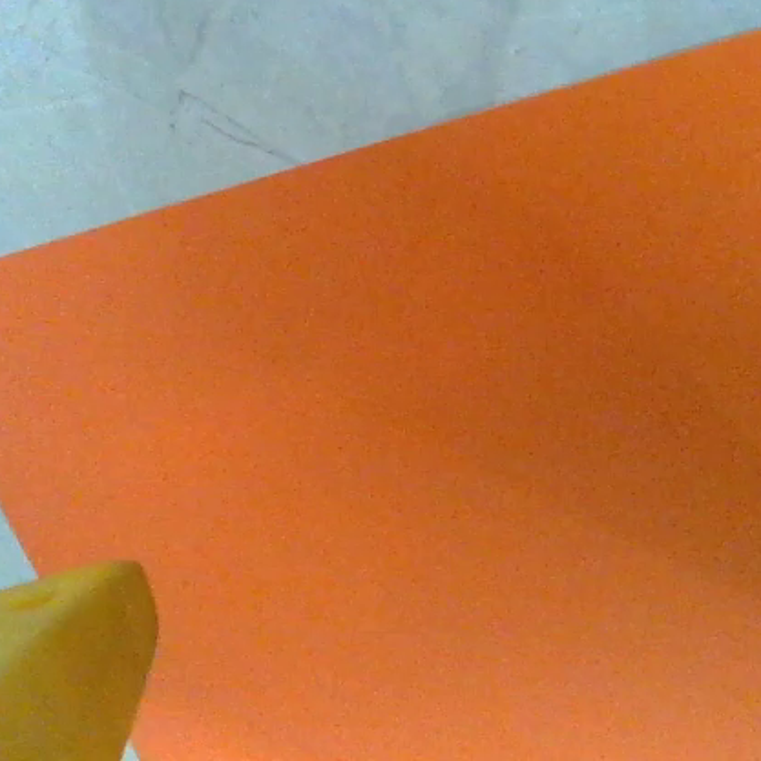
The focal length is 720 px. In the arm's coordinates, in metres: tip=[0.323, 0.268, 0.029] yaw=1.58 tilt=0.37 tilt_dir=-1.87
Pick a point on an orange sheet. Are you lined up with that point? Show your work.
Orange sheet: at (479, 424)
Spot straight below the gripper: (515, 527)
Gap right in the picture: about -0.006 m
Gap up in the picture: about 0.017 m
Picture right, in the arm's axes = (cos(yaw), sin(yaw)) = (cos(1.58), sin(1.58)) = (-0.009, 1.000)
Picture up, in the arm's axes = (-sin(yaw), cos(yaw)) = (-1.000, -0.009)
Move = gap right * picture right + gap up * picture up = -0.006 * (-0.009, 1.000) + 0.017 * (-1.000, -0.009) = (-0.017, -0.006) m
Goal = tip + move = (0.323, 0.268) + (-0.017, -0.006) = (0.306, 0.262) m
Distance to move = sqrt((-0.017)^2 + (-0.006)^2) = 0.018 m
Lined up (within 0.02 m)? 0.018 < 0.02, so yes
